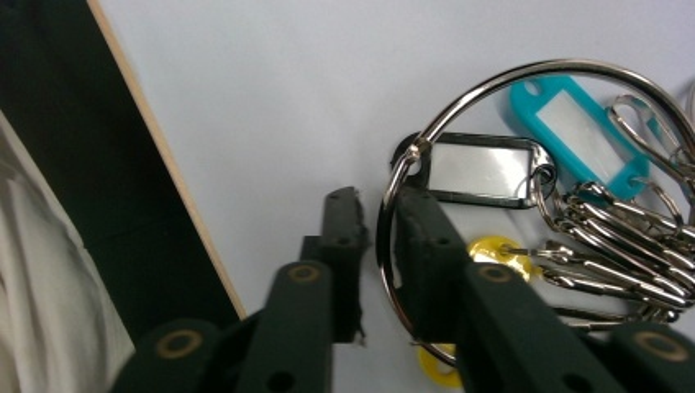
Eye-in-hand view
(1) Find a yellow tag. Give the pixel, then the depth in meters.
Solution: (x=492, y=249), 0.108 metres
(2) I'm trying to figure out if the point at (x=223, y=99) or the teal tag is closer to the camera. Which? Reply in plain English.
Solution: The teal tag is closest.
